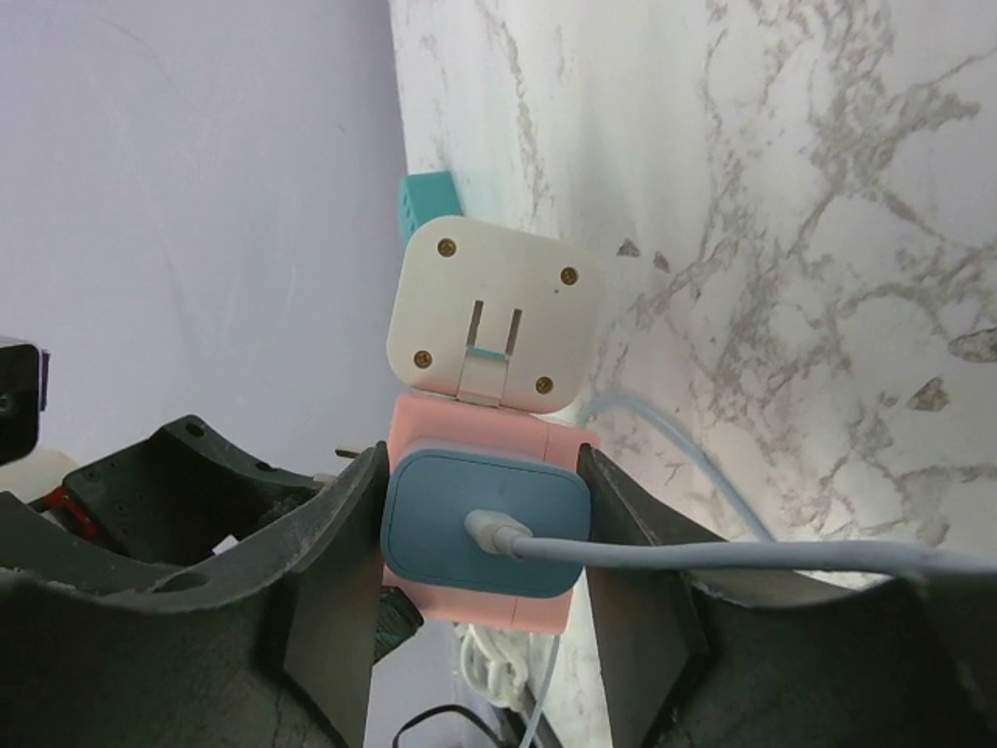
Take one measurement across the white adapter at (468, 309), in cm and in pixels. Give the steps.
Actual size ≈ 6.1 cm
Opposite edges: (397, 294), (592, 337)
Apparent size = √((592 − 397)² + (337 − 294)²) = 200 px
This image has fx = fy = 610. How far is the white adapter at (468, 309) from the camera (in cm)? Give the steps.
Depth = focal length × actual size ÷ apparent size = 610 × 6.1 ÷ 200 = 18.6 cm
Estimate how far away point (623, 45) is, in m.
0.194
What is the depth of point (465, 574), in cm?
12.5
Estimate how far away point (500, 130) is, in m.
0.305
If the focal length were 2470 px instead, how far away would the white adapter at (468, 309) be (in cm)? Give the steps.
Depth = focal length × actual size ÷ apparent size = 2470 × 6.1 ÷ 200 = 75.3 cm
